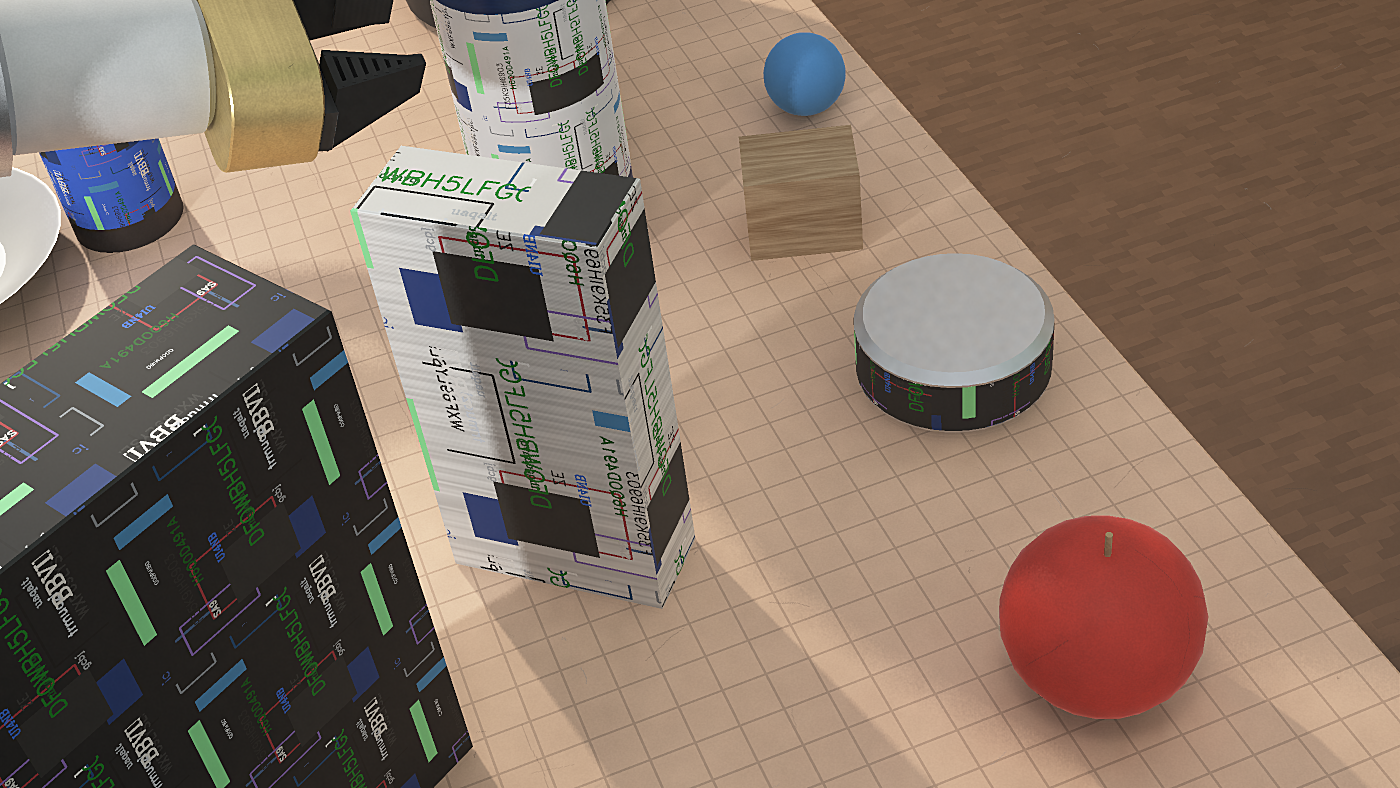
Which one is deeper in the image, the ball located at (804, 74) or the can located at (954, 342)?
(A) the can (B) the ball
(B)

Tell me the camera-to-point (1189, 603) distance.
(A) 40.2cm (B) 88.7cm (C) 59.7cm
(C)

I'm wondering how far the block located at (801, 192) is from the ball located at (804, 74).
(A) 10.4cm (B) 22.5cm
(A)

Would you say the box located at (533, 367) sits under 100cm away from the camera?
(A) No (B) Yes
(B)

